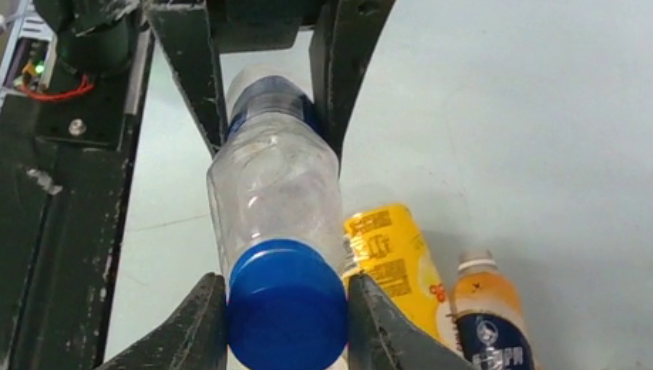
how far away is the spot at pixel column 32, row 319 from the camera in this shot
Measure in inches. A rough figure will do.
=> That's 18 inches.
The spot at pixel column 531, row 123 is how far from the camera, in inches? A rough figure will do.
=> Estimated at 26 inches.
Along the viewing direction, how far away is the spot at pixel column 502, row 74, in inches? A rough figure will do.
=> Roughly 27 inches.
